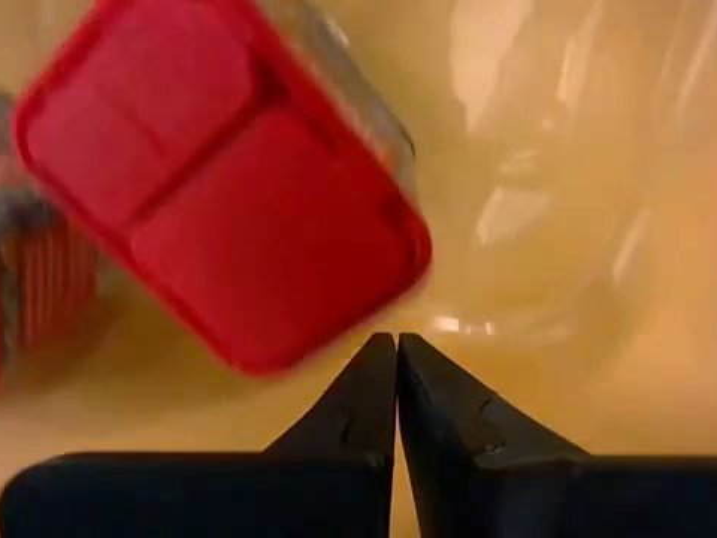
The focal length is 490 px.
Q: Along the viewing direction, how far away is the spot at pixel (354, 247)?
(1) 5.2 cm
(2) 8.3 cm
A: (2) 8.3 cm
Q: For the spot at pixel (138, 389) and the red lid @ (374, 299), which is farther from the camera?
(1) the red lid @ (374, 299)
(2) the spot at pixel (138, 389)
A: (2) the spot at pixel (138, 389)
Q: How far away does the spot at pixel (102, 159) sit from the point where this was shot?
(1) 8.0 cm
(2) 5.6 cm
A: (1) 8.0 cm
Q: What's the depth of the spot at pixel (498, 127) in this frame?
(1) 14.5 cm
(2) 63.3 cm
(3) 30.3 cm
A: (1) 14.5 cm
Q: The spot at pixel (454, 319) farther than the spot at pixel (290, 169) by?
(1) 2.3 cm
(2) 9.2 cm
(3) 18.1 cm
(4) 4.6 cm
A: (2) 9.2 cm
Q: How far into the scene is the spot at pixel (308, 124), counting from the camera?
(1) 7.6 cm
(2) 2.3 cm
(3) 14.0 cm
(4) 4.1 cm
A: (1) 7.6 cm
